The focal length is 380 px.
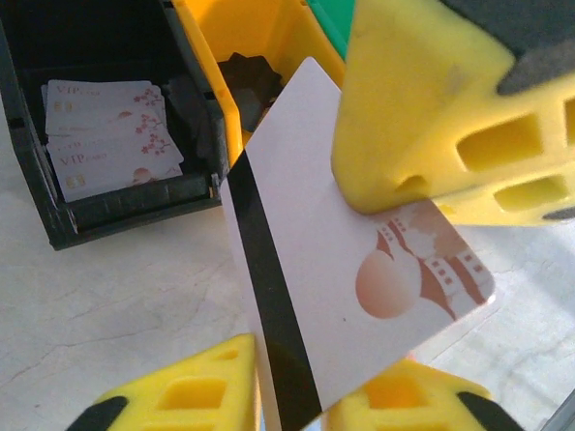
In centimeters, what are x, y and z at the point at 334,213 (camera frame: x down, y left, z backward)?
(-0.1, -1.0, -7.7)

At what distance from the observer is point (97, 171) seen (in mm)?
282

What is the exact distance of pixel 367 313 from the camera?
6.5 centimetres

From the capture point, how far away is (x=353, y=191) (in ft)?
0.233

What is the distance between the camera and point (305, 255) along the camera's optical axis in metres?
0.080

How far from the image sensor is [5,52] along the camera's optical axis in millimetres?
220

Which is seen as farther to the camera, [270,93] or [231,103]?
[270,93]

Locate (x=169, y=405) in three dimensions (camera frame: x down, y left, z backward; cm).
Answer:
(3.3, 2.1, -6.6)

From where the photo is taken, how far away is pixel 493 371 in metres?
0.324

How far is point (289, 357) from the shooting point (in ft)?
0.248

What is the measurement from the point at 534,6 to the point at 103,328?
27.0 centimetres

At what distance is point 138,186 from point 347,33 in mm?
286

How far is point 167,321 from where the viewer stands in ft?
0.853

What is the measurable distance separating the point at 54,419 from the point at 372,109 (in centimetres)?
25.4

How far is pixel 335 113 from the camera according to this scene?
0.287 ft

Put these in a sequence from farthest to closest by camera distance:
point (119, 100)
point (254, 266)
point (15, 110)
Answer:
point (119, 100), point (15, 110), point (254, 266)

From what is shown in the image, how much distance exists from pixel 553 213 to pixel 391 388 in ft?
0.146

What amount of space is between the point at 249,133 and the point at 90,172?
13.4cm

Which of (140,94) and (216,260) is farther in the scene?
(140,94)

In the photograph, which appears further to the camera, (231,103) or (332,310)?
(231,103)

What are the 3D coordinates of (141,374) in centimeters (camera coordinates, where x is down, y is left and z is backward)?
(10.1, 9.3, -24.1)

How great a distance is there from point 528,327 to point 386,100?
38.6 centimetres

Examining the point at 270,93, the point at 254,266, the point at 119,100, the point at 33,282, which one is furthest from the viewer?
the point at 270,93
